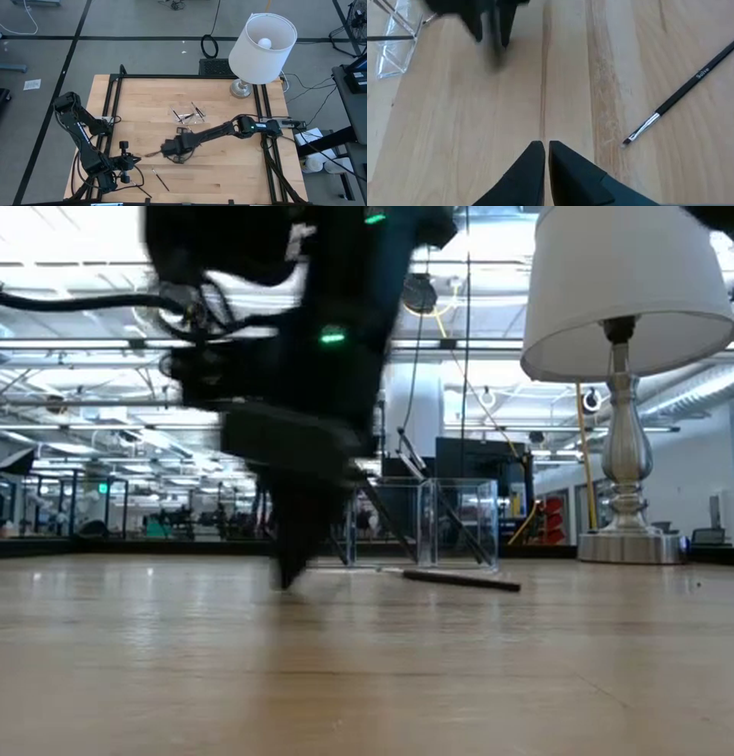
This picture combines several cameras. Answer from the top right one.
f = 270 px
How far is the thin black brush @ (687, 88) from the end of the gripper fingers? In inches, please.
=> About 6.5 inches
